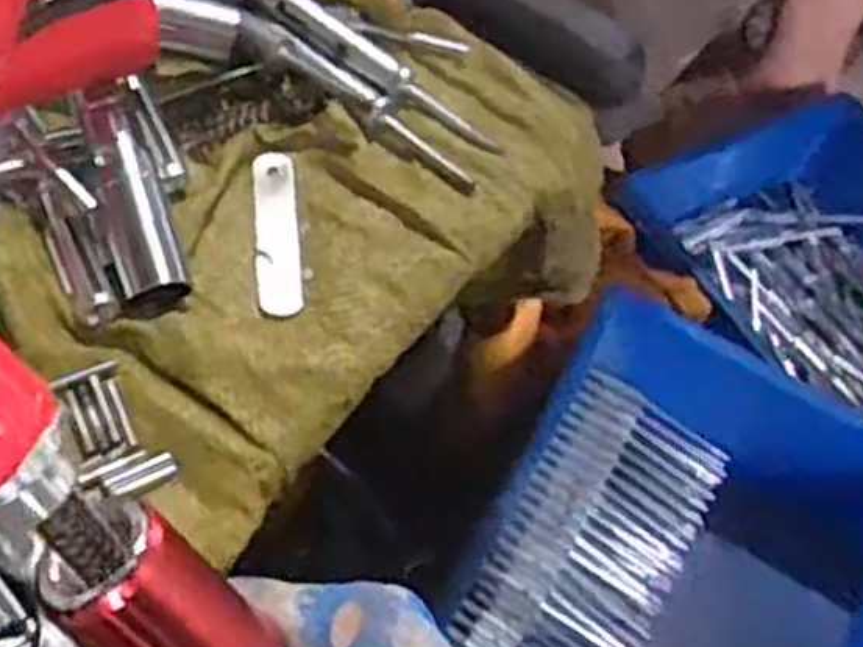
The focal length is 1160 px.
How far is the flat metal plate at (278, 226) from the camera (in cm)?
51.9
